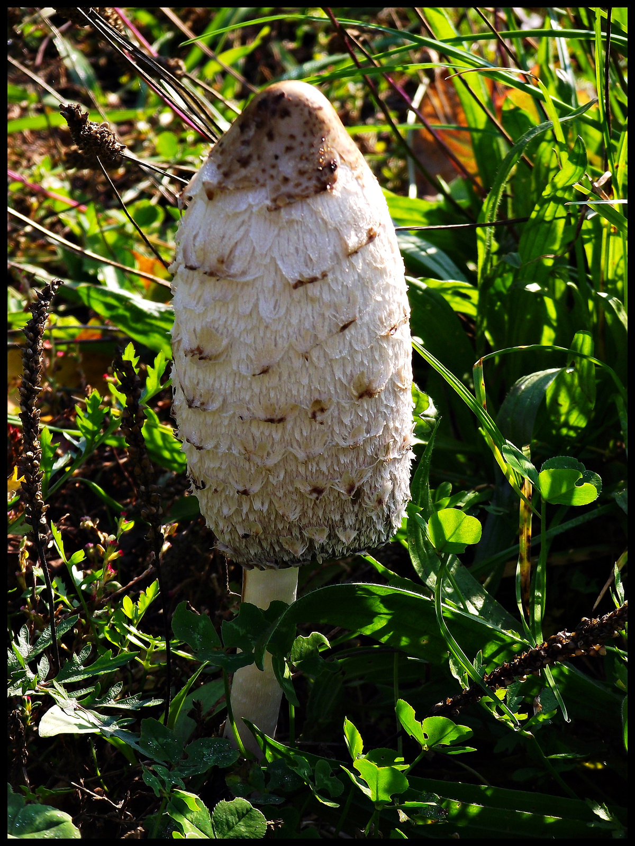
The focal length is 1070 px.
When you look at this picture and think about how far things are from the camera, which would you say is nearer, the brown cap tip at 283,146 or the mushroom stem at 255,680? brown cap tip
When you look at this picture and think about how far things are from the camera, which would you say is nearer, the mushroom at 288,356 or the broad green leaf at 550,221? mushroom
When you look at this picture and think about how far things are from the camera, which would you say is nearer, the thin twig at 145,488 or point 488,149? thin twig at 145,488
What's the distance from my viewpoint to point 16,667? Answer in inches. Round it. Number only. 12
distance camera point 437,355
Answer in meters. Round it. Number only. 0.39
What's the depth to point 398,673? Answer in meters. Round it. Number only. 0.33
